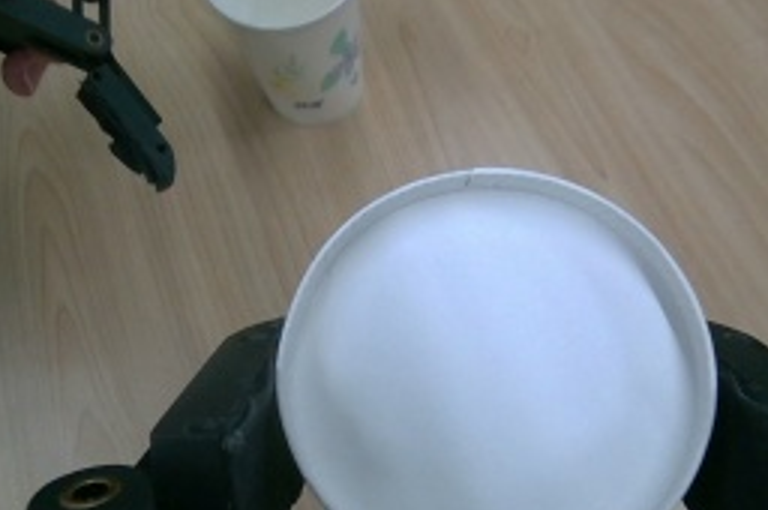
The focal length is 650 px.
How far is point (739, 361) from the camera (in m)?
0.084
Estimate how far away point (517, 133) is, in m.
0.349
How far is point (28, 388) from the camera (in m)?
0.314
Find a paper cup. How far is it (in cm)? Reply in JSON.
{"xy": [496, 355], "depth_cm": 7.9}
